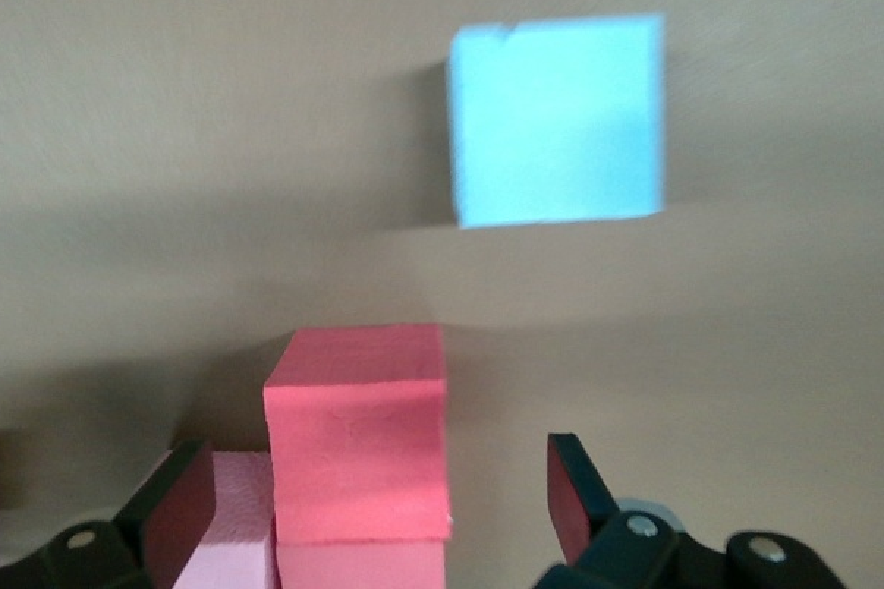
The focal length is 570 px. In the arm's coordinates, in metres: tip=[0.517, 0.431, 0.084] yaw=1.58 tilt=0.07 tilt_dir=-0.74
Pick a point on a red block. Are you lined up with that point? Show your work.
Red block: pixel (354, 394)
Spot straight below the gripper: (387, 410)
Offset right in the picture: about -0.011 m
Offset up in the picture: about 0.006 m
Picture right, in the arm's axes = (cos(yaw), sin(yaw)) = (cos(1.58), sin(1.58)) = (-0.009, 1.000)
Picture up, in the arm's axes = (-sin(yaw), cos(yaw)) = (-1.000, -0.009)
Move = offset right * picture right + offset up * picture up = -0.011 * (-0.009, 1.000) + 0.006 * (-1.000, -0.009) = (-0.006, -0.011) m
Goal = tip + move = (0.517, 0.431) + (-0.006, -0.011) = (0.511, 0.420) m
Length of the move = sqrt((-0.006)^2 + (-0.011)^2) = 0.013 m
Lined up (within 0.02 m)? 0.013 < 0.02, so yes
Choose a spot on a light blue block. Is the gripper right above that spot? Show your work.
Light blue block: pixel (556, 98)
Spot straight below the gripper: (387, 410)
Offset right in the picture: about 0.053 m
Offset up in the picture: about 0.099 m
Picture right, in the arm's axes = (cos(yaw), sin(yaw)) = (cos(1.58), sin(1.58)) = (-0.009, 1.000)
Picture up, in the arm's axes = (-sin(yaw), cos(yaw)) = (-1.000, -0.009)
Move = offset right * picture right + offset up * picture up = 0.053 * (-0.009, 1.000) + 0.099 * (-1.000, -0.009) = (-0.099, 0.052) m
Goal = tip + move = (0.517, 0.431) + (-0.099, 0.052) = (0.418, 0.483) m
Length of the move = sqrt((-0.099)^2 + 0.052^2) = 0.112 m
Lined up (within 0.02 m)? 0.112 >= 0.02, so no
